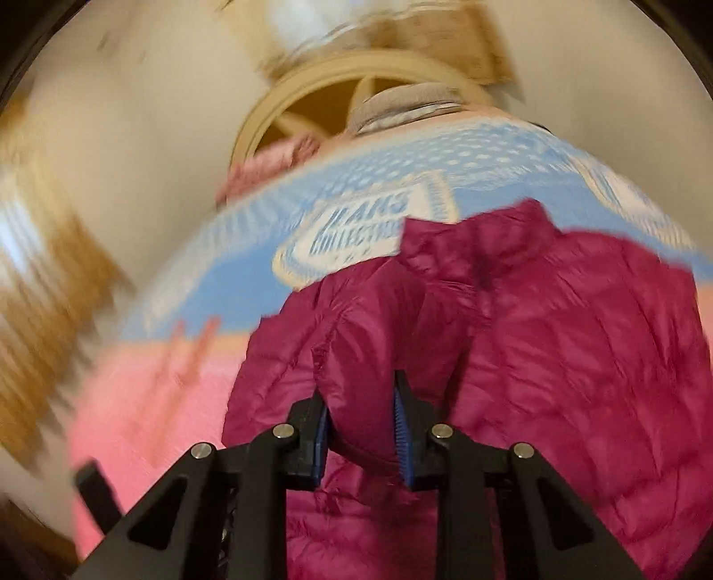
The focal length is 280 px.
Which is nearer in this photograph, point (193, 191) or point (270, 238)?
point (270, 238)

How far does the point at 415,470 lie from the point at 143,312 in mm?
1006

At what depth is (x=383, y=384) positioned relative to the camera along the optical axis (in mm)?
116

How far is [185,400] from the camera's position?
0.311m

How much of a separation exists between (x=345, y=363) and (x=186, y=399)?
0.318m

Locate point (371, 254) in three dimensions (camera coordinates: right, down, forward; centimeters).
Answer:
(1.7, -7.2, 37.5)

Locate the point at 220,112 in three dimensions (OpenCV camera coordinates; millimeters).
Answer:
(-979, -1368, 1385)

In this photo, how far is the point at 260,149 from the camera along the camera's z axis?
5.102ft

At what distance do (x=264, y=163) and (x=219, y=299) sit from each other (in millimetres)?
973

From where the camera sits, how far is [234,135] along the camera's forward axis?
1.518 m

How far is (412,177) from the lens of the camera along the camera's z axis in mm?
528

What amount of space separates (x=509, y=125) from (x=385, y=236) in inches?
25.57

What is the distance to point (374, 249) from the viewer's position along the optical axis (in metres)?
0.383

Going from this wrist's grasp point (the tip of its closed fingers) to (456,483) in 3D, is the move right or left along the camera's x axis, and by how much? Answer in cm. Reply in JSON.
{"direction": "right", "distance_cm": 2.4}

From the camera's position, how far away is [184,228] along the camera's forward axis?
73.94 inches

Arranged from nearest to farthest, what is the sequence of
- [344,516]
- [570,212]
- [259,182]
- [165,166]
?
[344,516]
[570,212]
[259,182]
[165,166]

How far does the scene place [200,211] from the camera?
198.7 cm

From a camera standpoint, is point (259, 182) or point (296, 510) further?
point (259, 182)

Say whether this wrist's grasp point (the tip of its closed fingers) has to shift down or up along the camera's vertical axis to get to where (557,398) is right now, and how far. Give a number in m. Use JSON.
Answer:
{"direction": "down", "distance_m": 0.026}

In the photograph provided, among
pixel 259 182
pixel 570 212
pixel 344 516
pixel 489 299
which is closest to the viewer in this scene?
pixel 344 516

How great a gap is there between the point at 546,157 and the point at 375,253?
424 mm

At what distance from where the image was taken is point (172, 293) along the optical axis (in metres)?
0.678

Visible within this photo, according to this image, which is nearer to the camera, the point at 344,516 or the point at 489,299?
the point at 344,516

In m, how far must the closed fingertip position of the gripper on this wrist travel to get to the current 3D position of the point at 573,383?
0.149

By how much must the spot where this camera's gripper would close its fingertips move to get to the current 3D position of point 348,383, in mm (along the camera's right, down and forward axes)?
(-6, -4, -15)

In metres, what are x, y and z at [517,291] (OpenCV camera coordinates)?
(0.142, -0.014, 0.217)

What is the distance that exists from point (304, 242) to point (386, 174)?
0.917 feet
